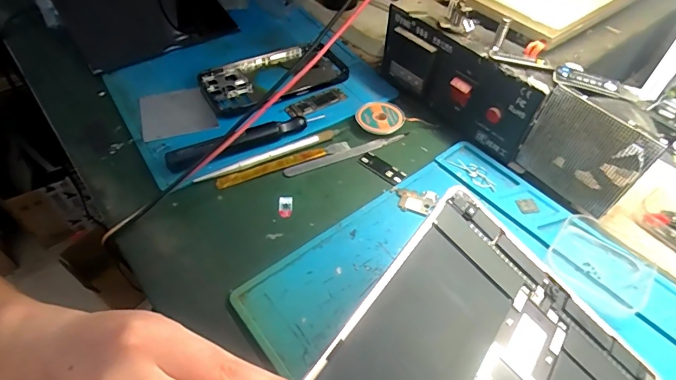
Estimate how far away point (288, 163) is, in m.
0.354
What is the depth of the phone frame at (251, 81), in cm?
42.9
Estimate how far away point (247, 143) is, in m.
0.348
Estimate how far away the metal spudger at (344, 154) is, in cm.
36.8
